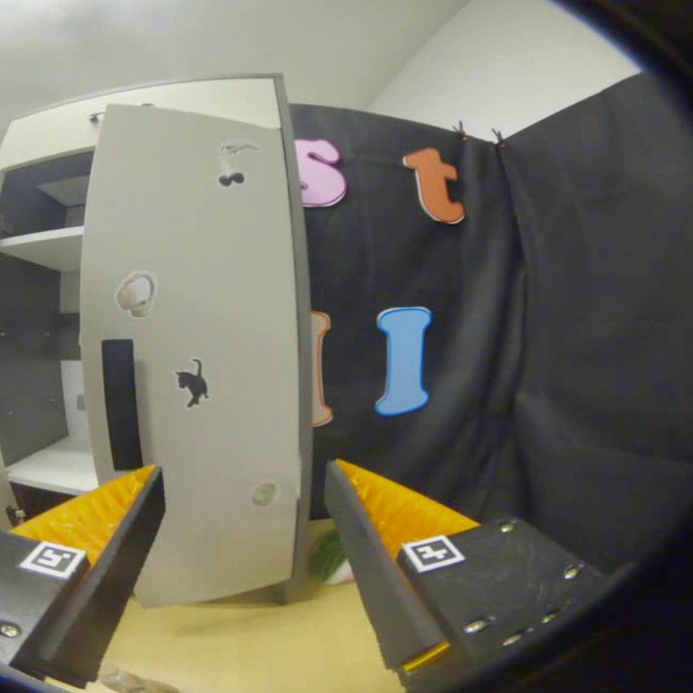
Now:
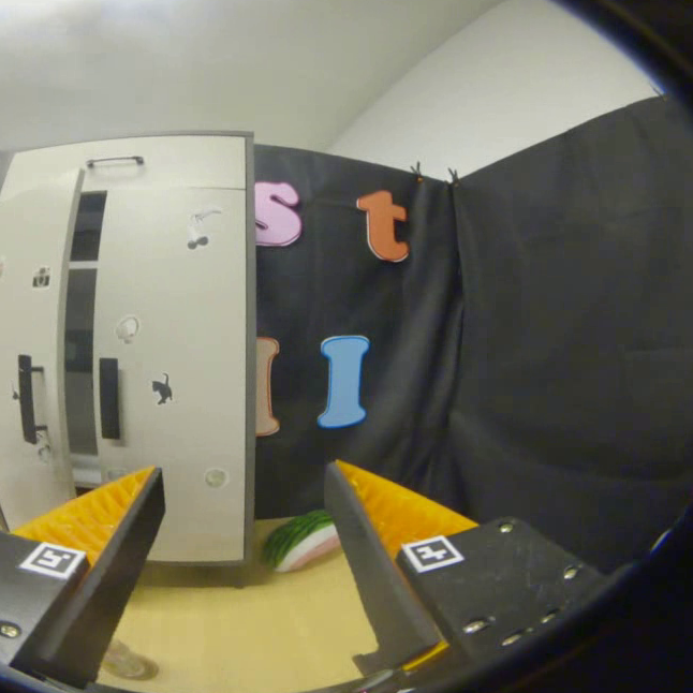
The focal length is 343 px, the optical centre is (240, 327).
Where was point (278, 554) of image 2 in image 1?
[331, 563]
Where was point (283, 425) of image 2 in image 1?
[337, 413]
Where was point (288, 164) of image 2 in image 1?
[323, 122]
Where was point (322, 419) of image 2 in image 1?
[381, 405]
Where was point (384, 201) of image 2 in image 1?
[432, 159]
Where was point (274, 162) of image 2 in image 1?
[308, 119]
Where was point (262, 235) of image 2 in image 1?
[303, 195]
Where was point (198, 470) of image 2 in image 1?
[242, 478]
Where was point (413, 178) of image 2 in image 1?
[458, 137]
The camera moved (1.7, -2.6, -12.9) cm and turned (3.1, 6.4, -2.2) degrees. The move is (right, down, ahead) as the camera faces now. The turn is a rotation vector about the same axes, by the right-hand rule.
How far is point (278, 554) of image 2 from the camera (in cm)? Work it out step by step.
Same point in image 1: (331, 563)
Lens distortion: too large to triangulate
Depth by eye ~ 66.1 cm
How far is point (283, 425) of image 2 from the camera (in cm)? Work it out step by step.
Same point in image 1: (337, 413)
Lens distortion: too large to triangulate
Depth by eye ~ 94.7 cm
